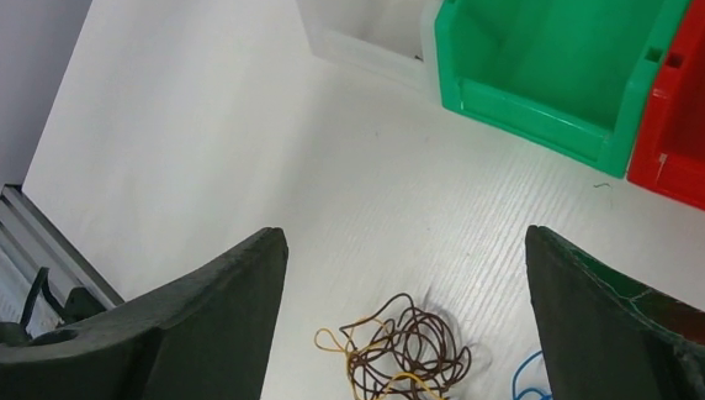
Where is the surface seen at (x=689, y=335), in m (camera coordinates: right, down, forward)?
(0.047, 0.019, 0.070)

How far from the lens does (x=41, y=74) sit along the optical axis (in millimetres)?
682

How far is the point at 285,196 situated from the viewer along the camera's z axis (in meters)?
0.450

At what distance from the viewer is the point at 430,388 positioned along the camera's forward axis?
0.363 metres

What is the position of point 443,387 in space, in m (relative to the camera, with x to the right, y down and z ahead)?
(0.061, 0.123, 0.353)

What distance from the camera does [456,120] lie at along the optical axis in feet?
1.202

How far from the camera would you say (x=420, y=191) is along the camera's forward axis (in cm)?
37.9

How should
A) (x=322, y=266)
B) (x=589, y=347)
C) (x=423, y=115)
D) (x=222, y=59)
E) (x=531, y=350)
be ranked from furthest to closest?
(x=222, y=59), (x=322, y=266), (x=423, y=115), (x=531, y=350), (x=589, y=347)

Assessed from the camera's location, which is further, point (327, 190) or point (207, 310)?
point (327, 190)

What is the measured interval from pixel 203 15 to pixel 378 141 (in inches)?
9.66

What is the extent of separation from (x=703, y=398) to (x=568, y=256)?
56 mm

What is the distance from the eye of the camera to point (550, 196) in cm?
32.6

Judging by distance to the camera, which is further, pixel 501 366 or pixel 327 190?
pixel 327 190

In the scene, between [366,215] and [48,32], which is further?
[48,32]

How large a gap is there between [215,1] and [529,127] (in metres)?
0.352

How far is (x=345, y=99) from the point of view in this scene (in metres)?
0.422

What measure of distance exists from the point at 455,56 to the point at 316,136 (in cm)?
16.2

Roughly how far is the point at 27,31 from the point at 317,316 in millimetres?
503

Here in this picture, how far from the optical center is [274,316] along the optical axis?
14.2cm

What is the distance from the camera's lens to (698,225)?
0.278 meters

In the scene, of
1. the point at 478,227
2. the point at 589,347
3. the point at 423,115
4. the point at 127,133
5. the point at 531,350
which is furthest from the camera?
the point at 127,133

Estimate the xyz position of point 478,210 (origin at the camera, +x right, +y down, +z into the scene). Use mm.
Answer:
(86, 7, 352)

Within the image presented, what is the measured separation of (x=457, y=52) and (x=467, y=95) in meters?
0.028
